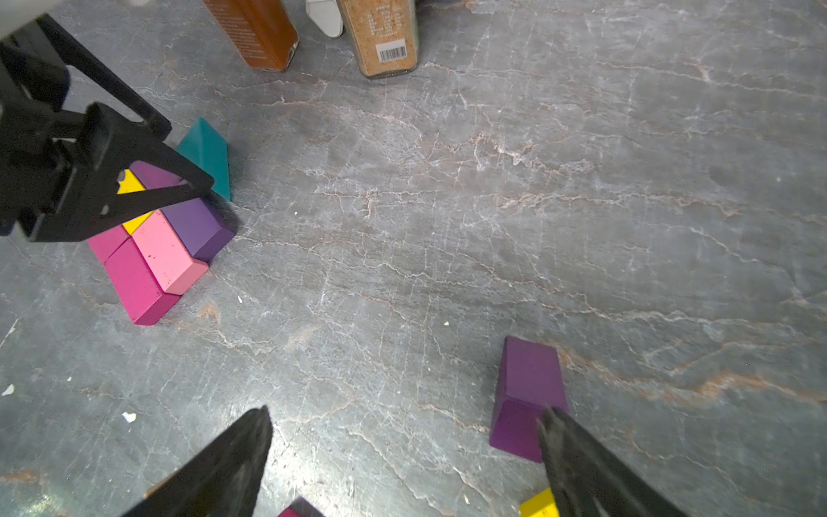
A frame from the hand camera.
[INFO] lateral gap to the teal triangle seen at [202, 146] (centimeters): 15.6 to the left
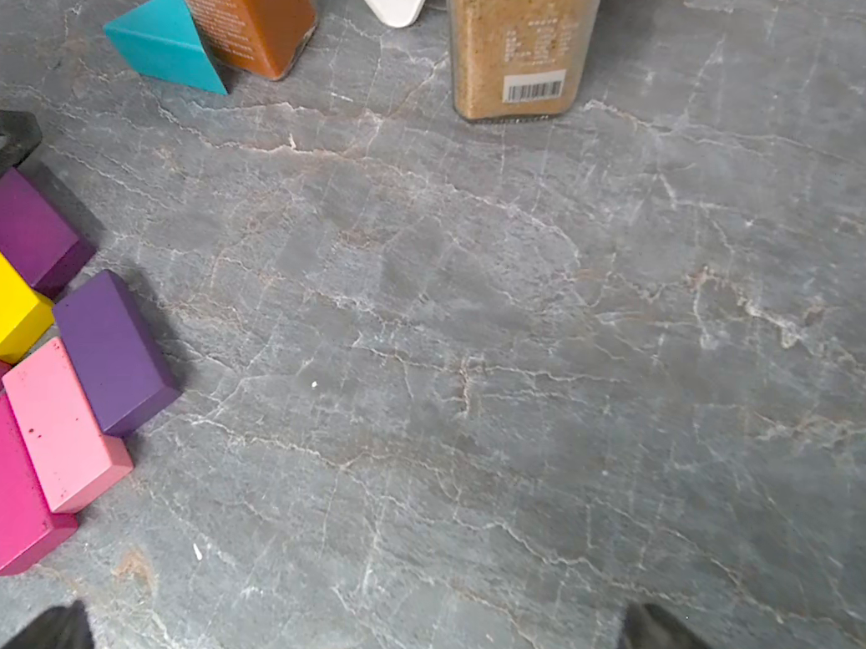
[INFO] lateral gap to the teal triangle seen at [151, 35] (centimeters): 9.4 to the left
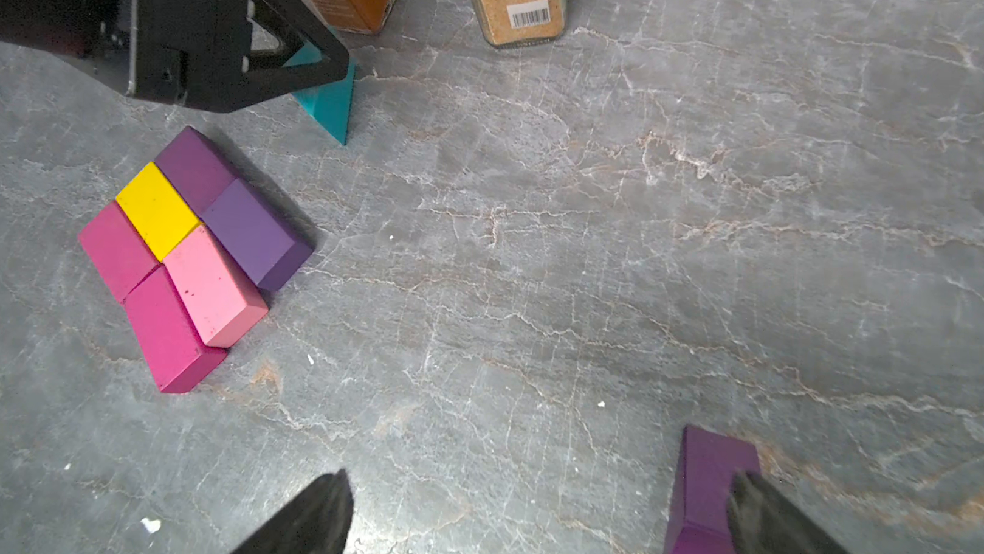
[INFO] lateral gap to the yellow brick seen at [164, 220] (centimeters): 21.9 to the left
